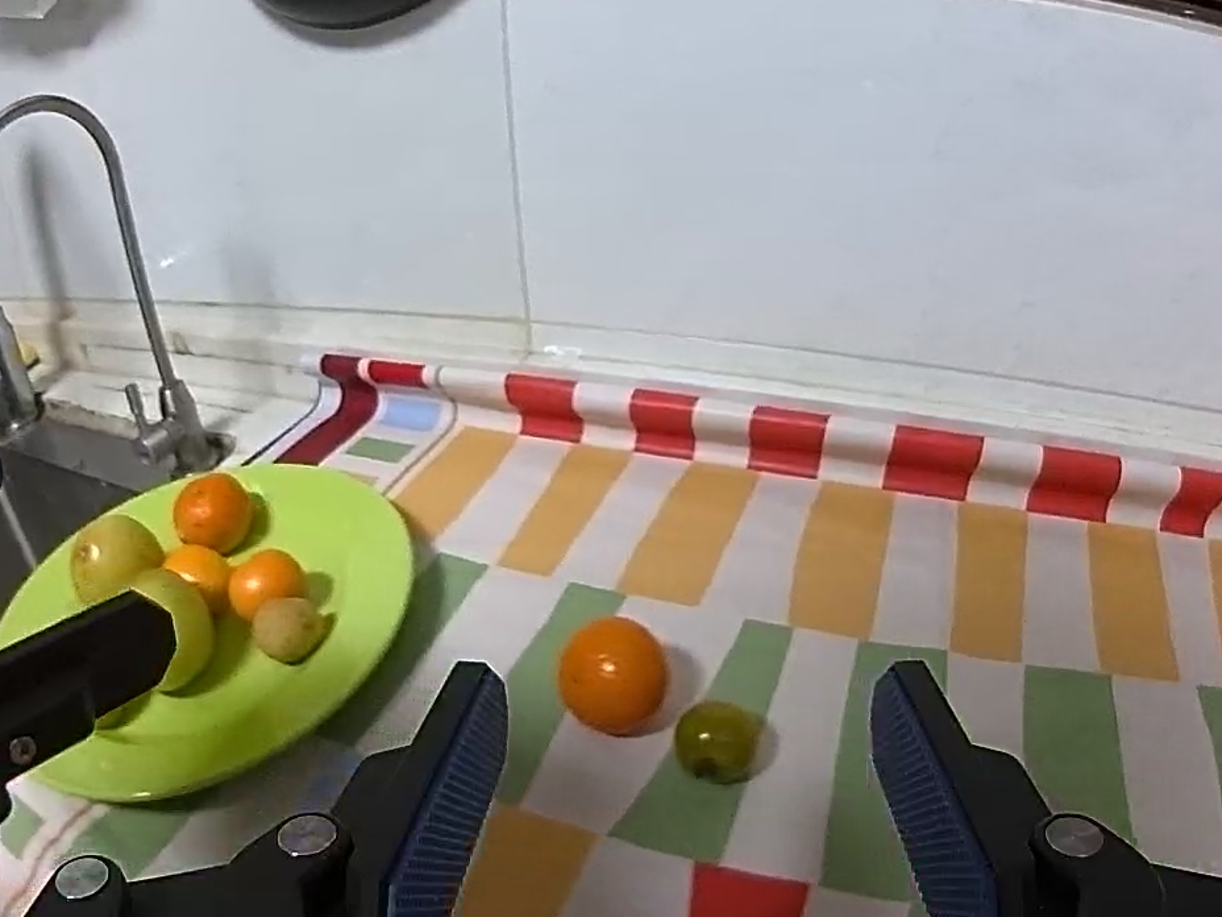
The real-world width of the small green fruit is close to 0.03 metres.
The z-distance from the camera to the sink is 0.46 metres.
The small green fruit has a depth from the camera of 0.25 metres.
